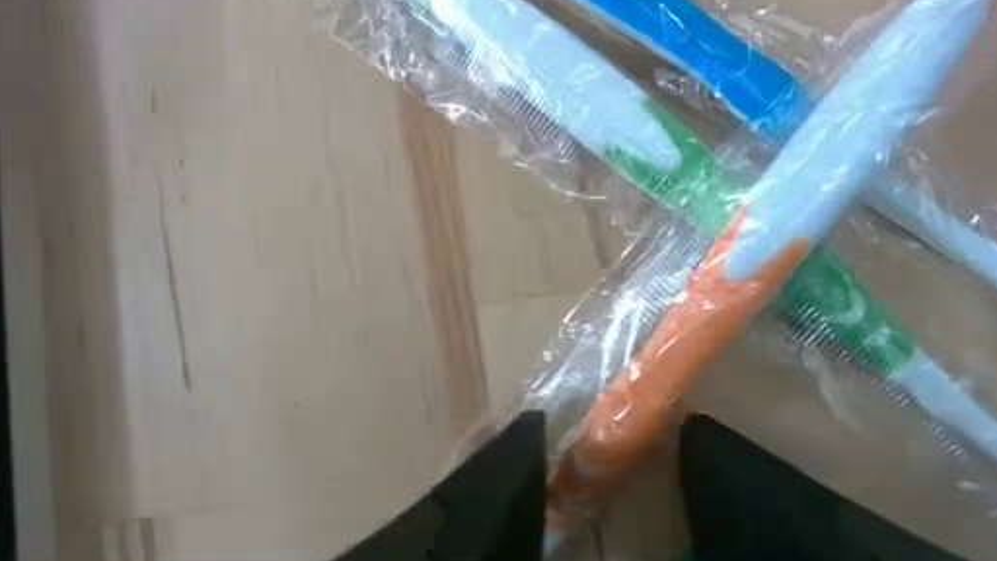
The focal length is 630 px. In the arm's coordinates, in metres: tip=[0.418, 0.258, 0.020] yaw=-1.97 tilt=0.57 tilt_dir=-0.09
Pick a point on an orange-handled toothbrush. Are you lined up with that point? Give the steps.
Orange-handled toothbrush: pixel (666, 369)
Going straight down, the gripper lands at: (621, 453)
Gap right in the image ≈ 0.008 m
Gap up in the image ≈ 0.011 m
Image right, in the arm's axes = (cos(yaw), sin(yaw)) = (cos(-1.97), sin(-1.97)) = (-0.389, -0.921)
Image up, in the arm's axes = (-sin(yaw), cos(yaw)) = (0.921, -0.389)
Move = gap right * image right + gap up * image up = 0.008 * (-0.389, -0.921) + 0.011 * (0.921, -0.389) = (0.007, -0.012) m
Goal = tip + move = (0.418, 0.258) + (0.007, -0.012) = (0.425, 0.246) m
Length of the move = sqrt(0.007^2 + (-0.012)^2) = 0.014 m
Lined up (within 0.02 m)? 0.014 < 0.02, so yes
